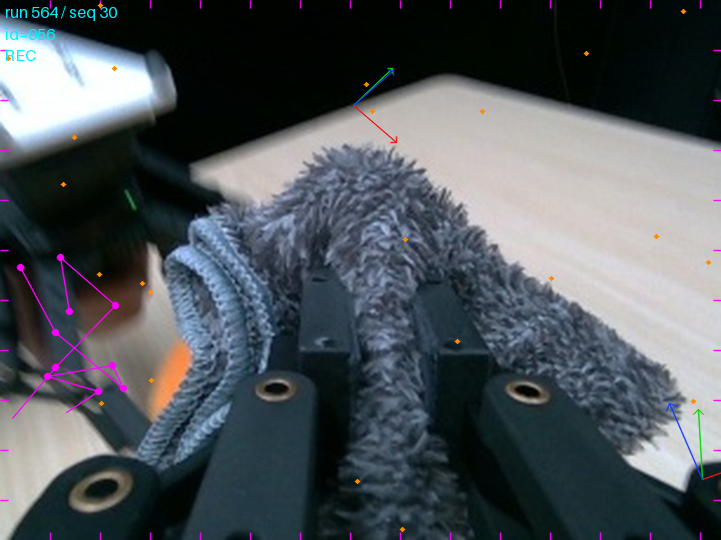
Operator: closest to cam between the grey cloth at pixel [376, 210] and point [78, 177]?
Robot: The grey cloth at pixel [376, 210].
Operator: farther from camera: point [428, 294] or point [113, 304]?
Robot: Point [113, 304].
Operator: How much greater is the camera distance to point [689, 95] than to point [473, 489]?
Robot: 126.4 cm.
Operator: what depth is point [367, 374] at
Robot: 8.2 cm.
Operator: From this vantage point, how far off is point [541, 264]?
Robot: 36.4 cm.
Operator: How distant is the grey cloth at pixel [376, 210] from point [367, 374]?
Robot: 3.7 cm.
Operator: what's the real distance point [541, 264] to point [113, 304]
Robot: 27.5 cm.
